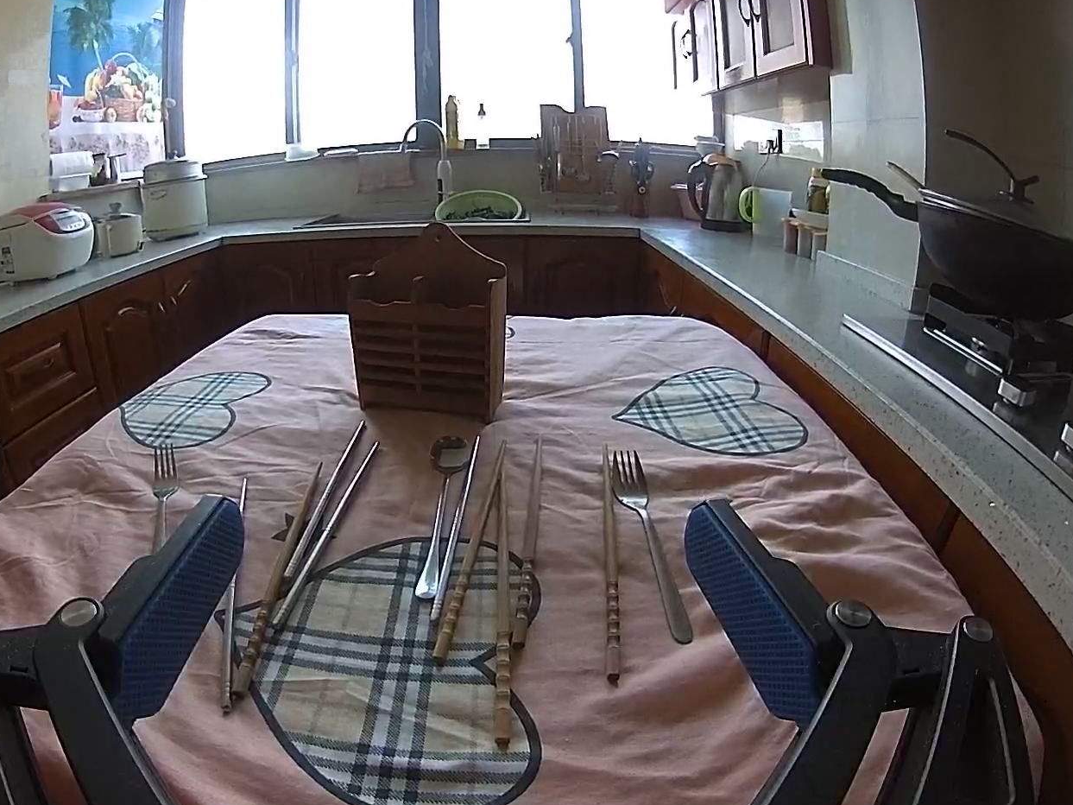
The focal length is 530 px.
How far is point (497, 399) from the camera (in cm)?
51.3
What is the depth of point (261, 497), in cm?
37.2
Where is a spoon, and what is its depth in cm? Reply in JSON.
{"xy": [442, 514], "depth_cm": 35.6}
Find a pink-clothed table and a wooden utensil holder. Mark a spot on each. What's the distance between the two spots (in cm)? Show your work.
Pink-clothed table: pixel (623, 773), depth: about 16.9 cm
Wooden utensil holder: pixel (429, 332), depth: about 47.8 cm
Offset in the image plane: about 22.3 cm
Depth offset = 47.8 - 16.9 = 30.9 cm
Distance = sqrt(offset in the image plane^2 + depth offset^2) = sqrt(22.3^2 + 30.9^2) = 38.1 cm
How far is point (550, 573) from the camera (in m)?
0.300
